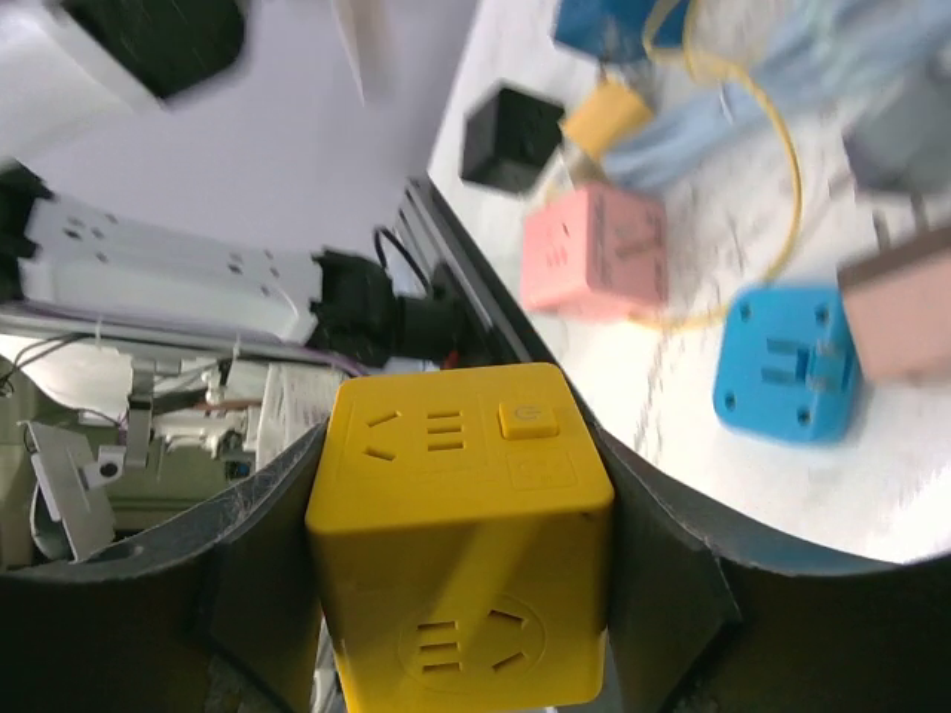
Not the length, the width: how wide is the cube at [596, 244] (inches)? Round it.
About 3 in.

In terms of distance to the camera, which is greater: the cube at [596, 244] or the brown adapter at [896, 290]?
The cube.

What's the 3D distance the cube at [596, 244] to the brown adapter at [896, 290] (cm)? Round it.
About 14 cm.

